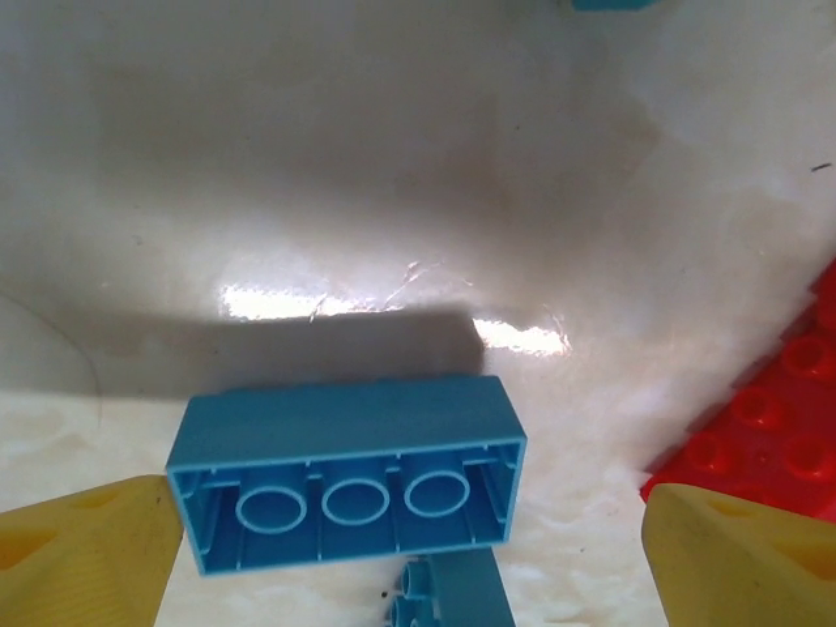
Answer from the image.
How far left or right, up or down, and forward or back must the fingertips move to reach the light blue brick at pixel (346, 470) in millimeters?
13 mm left; 4 mm up; 5 mm forward
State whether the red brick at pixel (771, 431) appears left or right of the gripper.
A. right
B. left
A.
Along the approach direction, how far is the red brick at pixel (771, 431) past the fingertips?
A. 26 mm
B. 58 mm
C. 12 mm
A.
